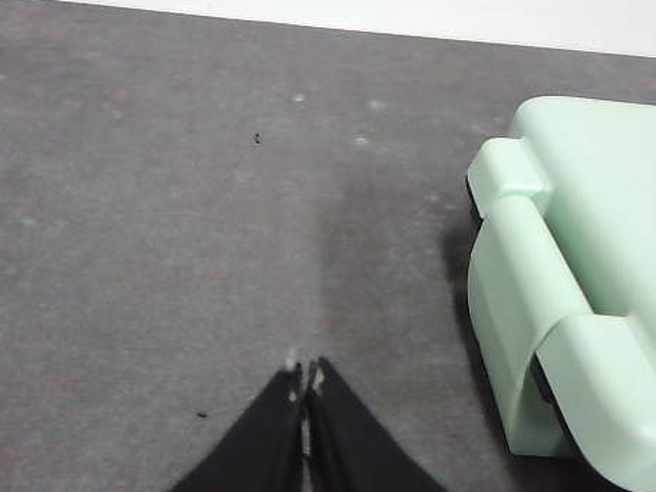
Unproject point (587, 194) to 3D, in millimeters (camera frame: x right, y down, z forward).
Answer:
(101, -20, 258)

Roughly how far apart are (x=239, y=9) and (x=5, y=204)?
1.287 ft

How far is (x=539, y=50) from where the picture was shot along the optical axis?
0.685 meters

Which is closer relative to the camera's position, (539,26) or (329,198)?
(329,198)

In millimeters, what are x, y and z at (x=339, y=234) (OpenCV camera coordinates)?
(6, -6, 365)

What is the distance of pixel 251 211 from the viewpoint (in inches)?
14.70

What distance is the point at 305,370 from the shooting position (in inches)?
10.99

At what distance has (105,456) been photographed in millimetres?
234

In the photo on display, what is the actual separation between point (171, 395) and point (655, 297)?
0.580ft

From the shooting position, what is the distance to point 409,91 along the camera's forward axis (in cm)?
55.6

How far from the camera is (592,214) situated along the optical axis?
0.813 feet

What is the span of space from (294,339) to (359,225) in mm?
103

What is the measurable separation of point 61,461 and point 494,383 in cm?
16.6

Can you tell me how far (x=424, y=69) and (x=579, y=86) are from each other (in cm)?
14.4

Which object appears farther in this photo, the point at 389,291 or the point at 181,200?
the point at 181,200

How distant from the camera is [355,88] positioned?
1.792ft

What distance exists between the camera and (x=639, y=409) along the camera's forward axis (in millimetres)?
176

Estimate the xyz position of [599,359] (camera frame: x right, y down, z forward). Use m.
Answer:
(0.078, 0.033, 0.193)

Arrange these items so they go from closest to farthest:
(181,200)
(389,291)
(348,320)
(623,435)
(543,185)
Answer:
1. (623,435)
2. (543,185)
3. (348,320)
4. (389,291)
5. (181,200)

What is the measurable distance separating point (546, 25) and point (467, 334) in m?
0.496

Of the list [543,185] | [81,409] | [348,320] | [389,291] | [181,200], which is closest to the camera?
[81,409]

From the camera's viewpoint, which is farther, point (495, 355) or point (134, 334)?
point (134, 334)

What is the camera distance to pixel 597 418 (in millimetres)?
183
